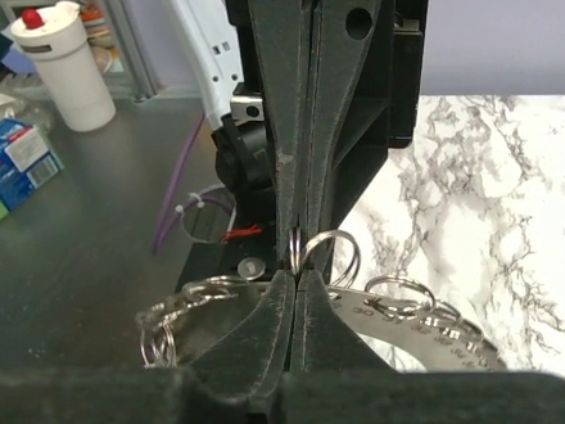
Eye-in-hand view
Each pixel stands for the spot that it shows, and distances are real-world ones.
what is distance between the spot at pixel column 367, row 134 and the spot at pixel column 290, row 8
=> 0.061 m
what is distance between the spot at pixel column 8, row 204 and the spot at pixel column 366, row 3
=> 0.642 m
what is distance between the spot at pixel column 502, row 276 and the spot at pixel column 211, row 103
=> 0.341 m
